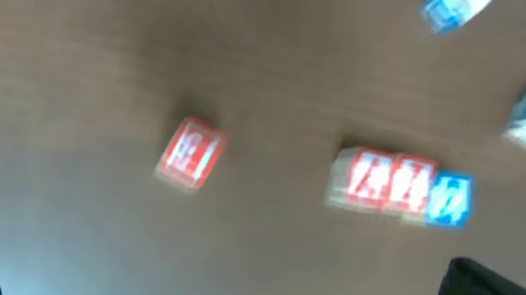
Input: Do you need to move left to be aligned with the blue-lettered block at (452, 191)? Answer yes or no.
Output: No
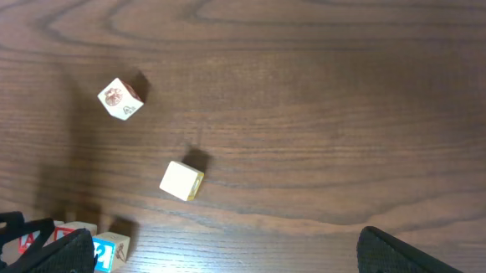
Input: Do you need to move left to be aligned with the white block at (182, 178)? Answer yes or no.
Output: Yes
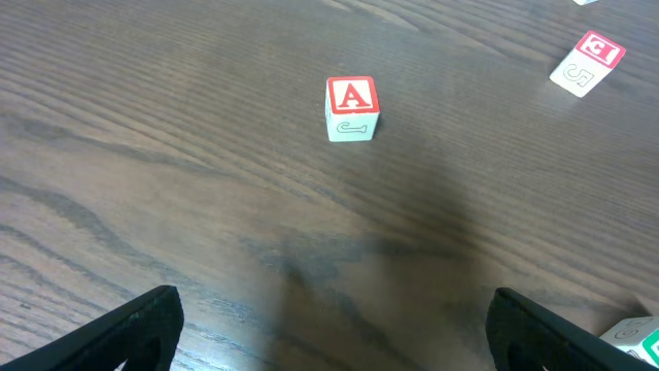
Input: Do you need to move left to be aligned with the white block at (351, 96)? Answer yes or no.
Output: No
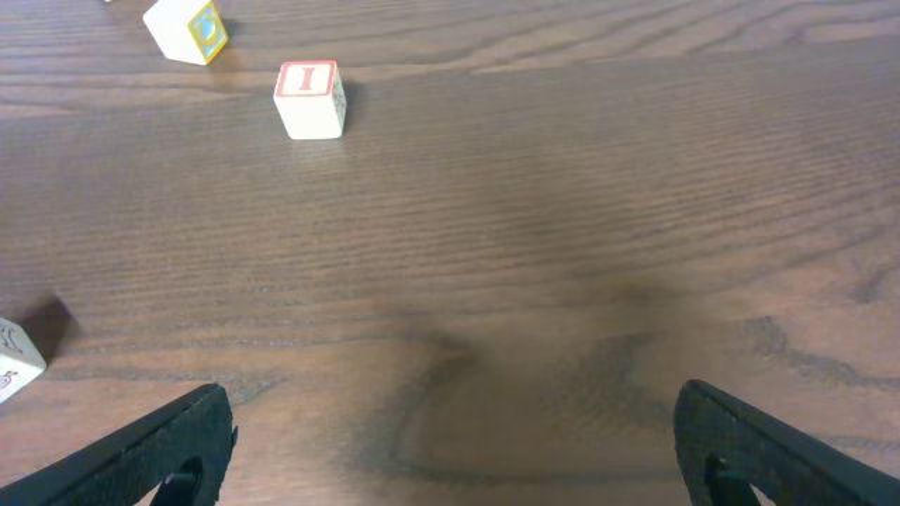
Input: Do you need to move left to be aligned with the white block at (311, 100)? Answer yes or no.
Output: Yes
